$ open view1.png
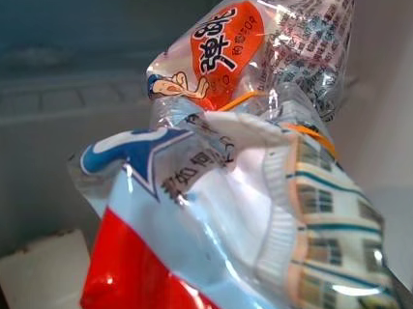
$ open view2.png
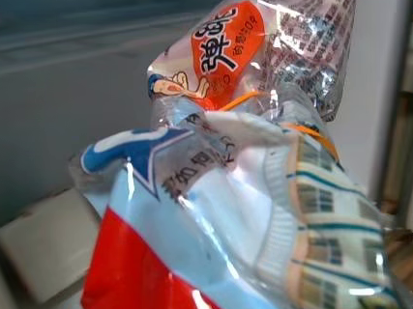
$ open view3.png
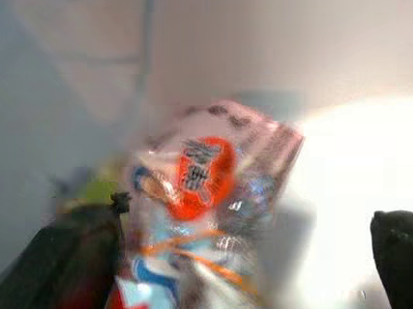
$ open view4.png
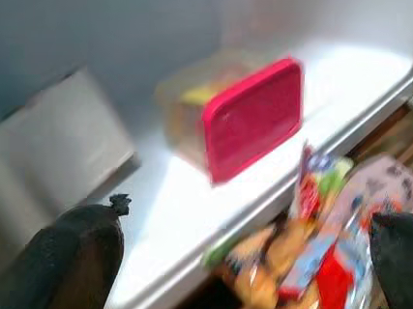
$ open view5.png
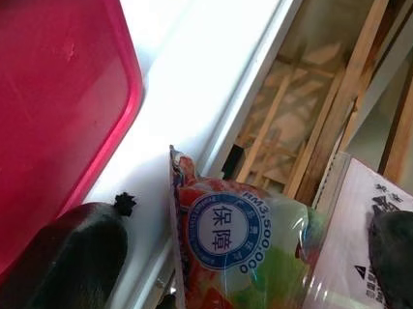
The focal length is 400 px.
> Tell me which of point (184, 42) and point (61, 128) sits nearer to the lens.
Point (61, 128).
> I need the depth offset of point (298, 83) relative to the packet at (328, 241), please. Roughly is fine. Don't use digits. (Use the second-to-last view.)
Seven centimetres.
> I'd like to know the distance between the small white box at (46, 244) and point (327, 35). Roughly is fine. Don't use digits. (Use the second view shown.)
Twenty-six centimetres.
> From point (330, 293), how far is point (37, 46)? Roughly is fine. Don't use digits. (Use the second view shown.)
Thirty-six centimetres.
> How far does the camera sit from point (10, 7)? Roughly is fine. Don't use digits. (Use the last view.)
Seven centimetres.
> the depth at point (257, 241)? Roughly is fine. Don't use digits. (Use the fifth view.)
Ten centimetres.
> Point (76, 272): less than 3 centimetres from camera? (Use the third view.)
No.
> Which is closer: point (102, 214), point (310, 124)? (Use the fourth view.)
Point (102, 214).
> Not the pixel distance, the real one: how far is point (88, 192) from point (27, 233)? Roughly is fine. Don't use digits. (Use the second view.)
Twenty-five centimetres.
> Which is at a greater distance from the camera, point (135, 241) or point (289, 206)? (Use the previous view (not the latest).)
Point (289, 206).
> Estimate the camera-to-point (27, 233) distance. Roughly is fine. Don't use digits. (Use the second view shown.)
Twenty-nine centimetres.
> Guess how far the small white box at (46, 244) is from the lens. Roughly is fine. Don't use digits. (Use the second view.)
Twenty-nine centimetres.
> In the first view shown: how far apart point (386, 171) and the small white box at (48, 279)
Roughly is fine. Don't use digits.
Thirty-one centimetres.
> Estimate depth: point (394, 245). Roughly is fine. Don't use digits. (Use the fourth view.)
Nine centimetres.
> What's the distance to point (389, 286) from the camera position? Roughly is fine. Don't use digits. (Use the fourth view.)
Nine centimetres.
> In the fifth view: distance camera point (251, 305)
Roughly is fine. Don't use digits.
Nine centimetres.
